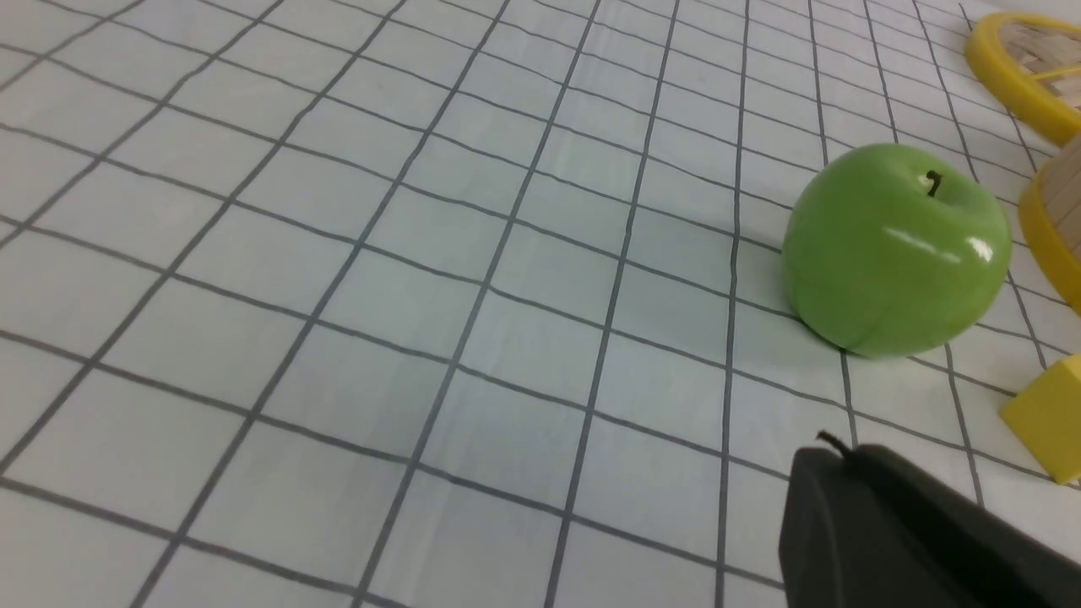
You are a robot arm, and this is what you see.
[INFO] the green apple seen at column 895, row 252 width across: 8 cm
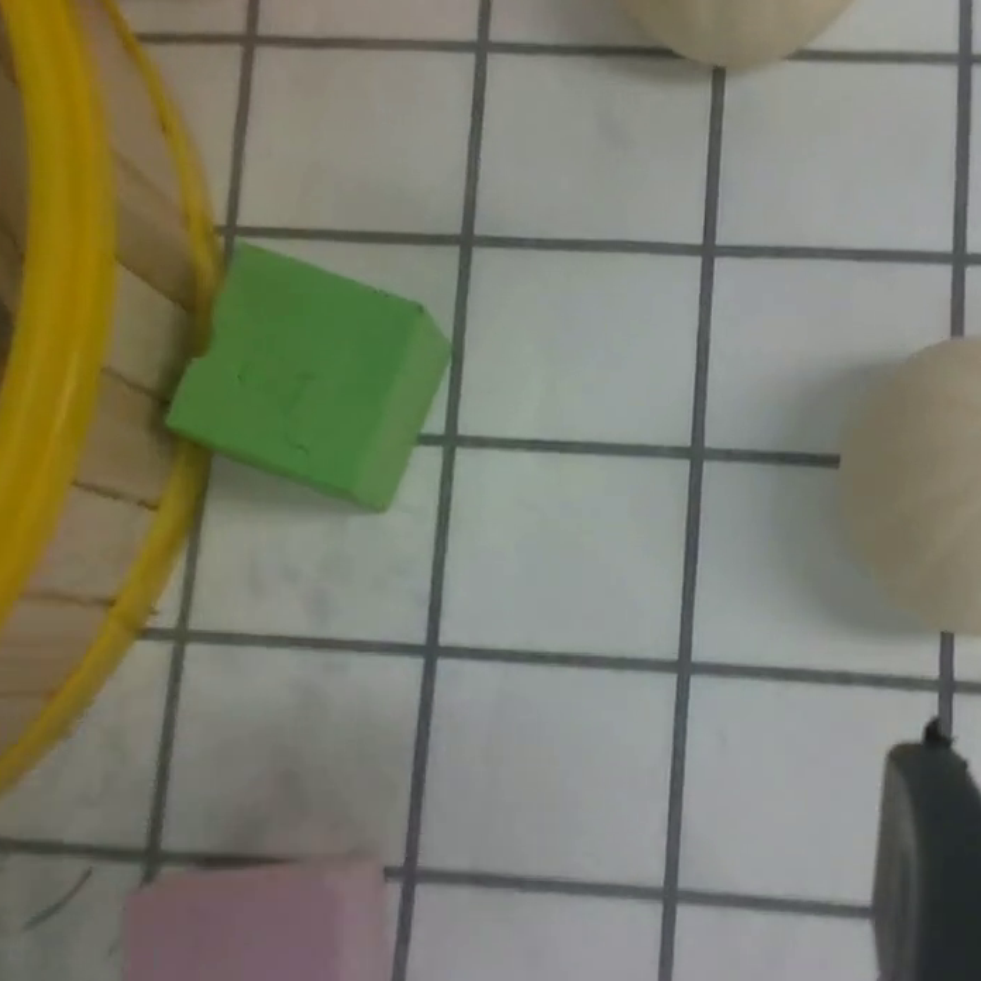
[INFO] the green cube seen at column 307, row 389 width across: 4 cm
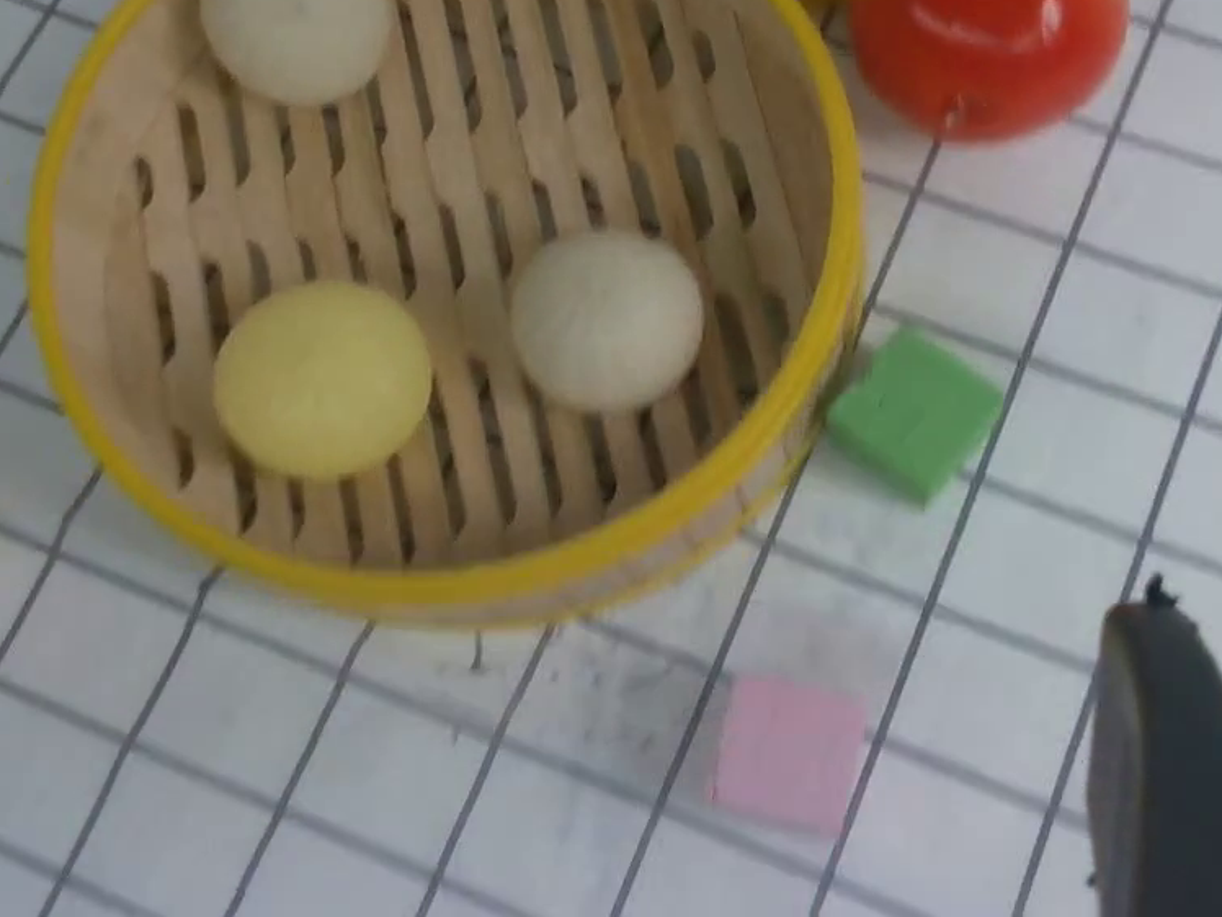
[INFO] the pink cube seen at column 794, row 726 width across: 4 cm
